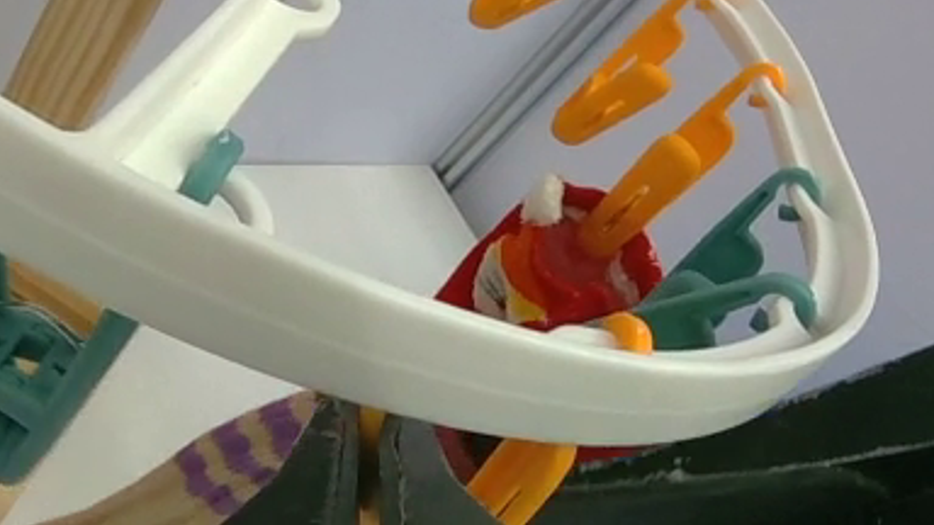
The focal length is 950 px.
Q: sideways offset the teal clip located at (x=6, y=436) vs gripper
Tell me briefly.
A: Roughly 57 mm to the left.
